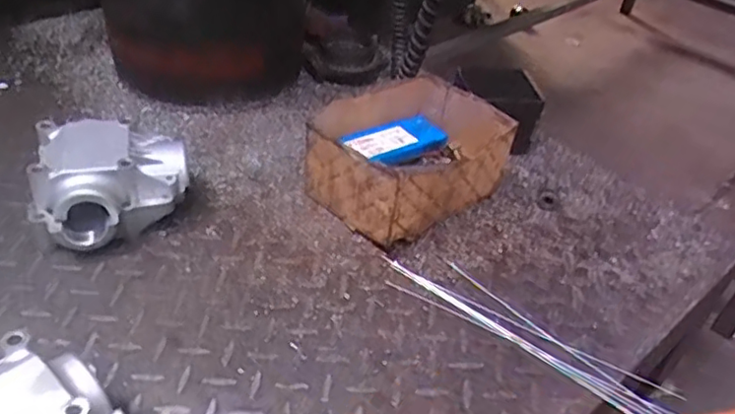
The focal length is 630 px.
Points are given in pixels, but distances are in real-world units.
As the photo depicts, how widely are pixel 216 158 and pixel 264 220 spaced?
0.134 m

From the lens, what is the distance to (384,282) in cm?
63.8

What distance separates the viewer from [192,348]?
55.9 cm

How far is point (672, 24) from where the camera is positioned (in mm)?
1660

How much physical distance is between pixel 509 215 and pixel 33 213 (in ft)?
1.670

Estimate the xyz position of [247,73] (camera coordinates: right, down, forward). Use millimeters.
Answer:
(-160, -178, 841)

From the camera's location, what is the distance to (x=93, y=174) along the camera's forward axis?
614 mm

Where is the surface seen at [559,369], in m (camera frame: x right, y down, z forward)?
(0.175, 0.148, 0.574)

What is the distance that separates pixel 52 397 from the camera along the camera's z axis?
1.373ft

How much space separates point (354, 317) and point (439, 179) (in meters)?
0.160

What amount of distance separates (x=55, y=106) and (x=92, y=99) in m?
0.047

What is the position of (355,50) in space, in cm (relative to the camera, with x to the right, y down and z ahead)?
(-1.9, -24.0, 96.9)

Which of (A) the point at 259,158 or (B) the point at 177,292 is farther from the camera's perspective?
(A) the point at 259,158

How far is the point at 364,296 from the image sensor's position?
2.038 feet

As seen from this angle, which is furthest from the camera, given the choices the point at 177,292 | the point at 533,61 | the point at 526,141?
the point at 533,61

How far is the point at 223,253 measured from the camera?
2.153 ft

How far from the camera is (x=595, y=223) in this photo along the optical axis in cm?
74.9

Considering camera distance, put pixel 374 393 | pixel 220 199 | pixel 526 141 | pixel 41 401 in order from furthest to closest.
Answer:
pixel 526 141 → pixel 220 199 → pixel 374 393 → pixel 41 401

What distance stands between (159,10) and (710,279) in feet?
2.337

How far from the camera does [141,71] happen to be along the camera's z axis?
2.781ft

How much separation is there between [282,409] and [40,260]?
0.964ft

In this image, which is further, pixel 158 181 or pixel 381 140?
pixel 381 140

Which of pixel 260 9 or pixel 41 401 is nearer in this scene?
pixel 41 401
